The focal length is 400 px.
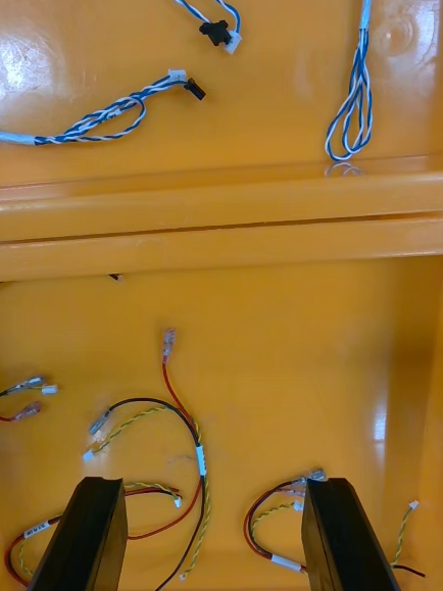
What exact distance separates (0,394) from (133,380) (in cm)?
8.6

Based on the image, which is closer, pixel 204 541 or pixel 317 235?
pixel 317 235

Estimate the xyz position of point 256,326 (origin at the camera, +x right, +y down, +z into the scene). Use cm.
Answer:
(2.1, 1.8, 24.1)

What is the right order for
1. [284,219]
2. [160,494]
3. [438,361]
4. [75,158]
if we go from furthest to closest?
[160,494] > [438,361] > [75,158] > [284,219]

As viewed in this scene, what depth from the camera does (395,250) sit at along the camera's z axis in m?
0.16

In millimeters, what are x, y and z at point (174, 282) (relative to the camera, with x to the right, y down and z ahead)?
(-27, -8, 232)

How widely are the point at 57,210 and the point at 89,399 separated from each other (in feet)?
0.47

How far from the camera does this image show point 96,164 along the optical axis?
0.693 ft

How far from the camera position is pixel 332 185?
0.503ft

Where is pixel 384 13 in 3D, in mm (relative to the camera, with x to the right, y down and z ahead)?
(77, -134, 190)

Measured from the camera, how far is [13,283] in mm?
231

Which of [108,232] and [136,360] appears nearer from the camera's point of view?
[108,232]

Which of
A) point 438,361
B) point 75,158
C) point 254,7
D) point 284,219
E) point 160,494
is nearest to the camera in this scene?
point 284,219

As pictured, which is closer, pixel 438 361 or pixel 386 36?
pixel 386 36

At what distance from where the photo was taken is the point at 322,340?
0.800ft

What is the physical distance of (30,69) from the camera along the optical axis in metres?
0.20

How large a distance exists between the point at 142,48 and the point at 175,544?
32.0cm

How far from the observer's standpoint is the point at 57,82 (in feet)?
0.65

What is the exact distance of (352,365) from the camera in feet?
0.82

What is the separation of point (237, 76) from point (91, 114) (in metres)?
0.08

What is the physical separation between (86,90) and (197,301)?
12.5 cm

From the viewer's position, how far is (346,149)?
0.21m

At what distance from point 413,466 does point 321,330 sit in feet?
0.41
